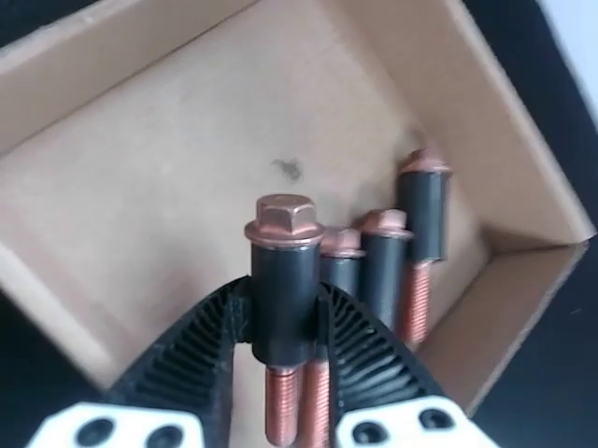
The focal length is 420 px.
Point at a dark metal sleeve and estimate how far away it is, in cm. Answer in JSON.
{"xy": [285, 274], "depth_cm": 11.3}
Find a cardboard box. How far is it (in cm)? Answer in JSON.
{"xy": [142, 151], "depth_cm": 15.4}
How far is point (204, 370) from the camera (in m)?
0.09
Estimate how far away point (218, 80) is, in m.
0.17
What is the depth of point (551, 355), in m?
0.23
